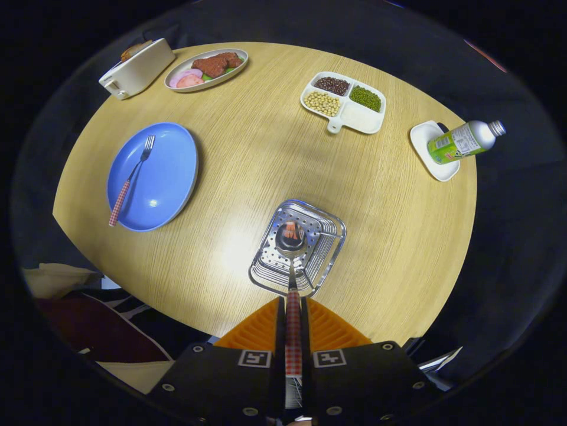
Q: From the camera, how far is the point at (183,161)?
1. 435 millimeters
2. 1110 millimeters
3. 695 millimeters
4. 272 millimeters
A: 4
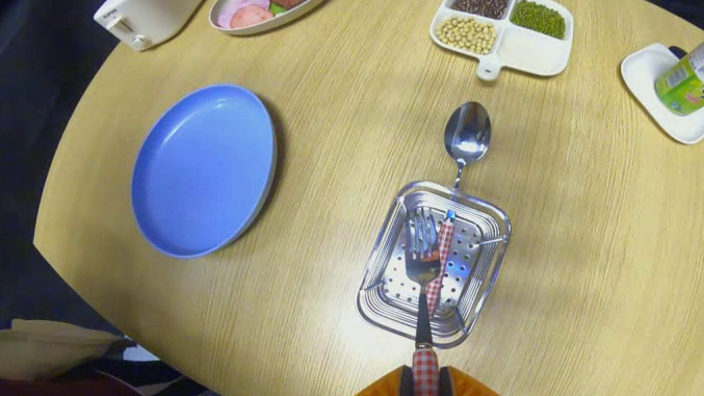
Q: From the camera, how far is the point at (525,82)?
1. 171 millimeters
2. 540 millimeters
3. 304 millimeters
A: 3
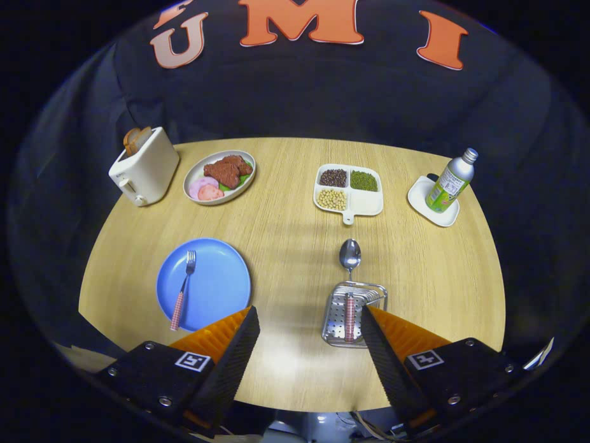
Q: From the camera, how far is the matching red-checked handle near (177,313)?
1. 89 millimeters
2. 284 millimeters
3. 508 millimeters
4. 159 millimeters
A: 2
